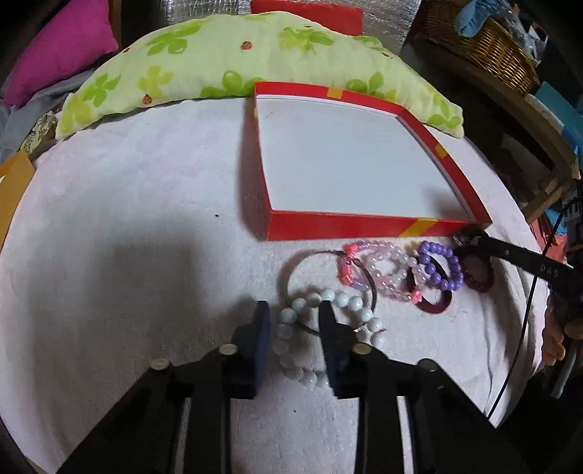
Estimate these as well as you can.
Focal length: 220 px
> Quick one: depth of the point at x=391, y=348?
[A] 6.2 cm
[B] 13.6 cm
[B]
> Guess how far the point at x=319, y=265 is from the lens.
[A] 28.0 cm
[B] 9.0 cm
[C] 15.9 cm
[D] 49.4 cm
[C]
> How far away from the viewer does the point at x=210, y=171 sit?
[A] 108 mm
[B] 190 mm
[B]
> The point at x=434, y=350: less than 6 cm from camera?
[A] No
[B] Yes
[A]
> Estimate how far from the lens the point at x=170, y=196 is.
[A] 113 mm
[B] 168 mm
[B]
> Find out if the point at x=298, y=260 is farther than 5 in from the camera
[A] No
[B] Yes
[B]
